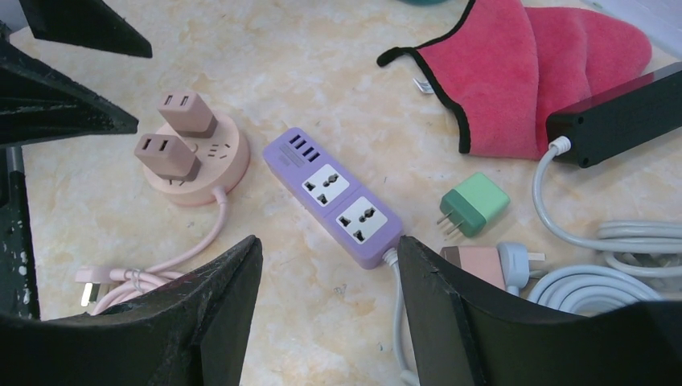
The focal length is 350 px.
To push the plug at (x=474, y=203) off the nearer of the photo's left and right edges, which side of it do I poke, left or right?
Left.

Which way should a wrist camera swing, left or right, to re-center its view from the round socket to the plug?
Right.

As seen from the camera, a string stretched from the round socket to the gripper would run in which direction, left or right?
Right.

